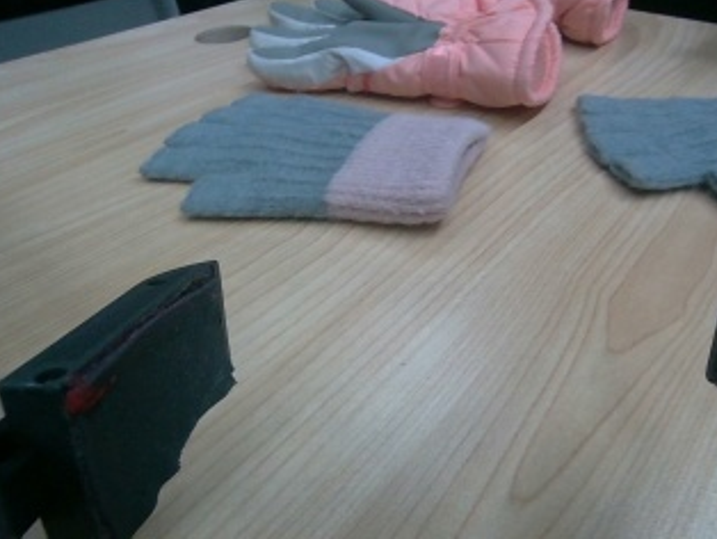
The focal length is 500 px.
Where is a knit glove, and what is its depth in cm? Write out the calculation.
Position in the image: (300, 156)
Endpoints: (159, 152), (471, 164)
Span in pixels = √((471 - 159)² + (164 - 152)²) = 312 px
Physical span ≈ 15.7 cm
Depth = focal length × physical span / span in pixels = 500 × 15.7 / 312 = 25.2 cm
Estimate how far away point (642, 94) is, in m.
0.303
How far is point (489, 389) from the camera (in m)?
0.147
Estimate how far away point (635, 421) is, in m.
0.138
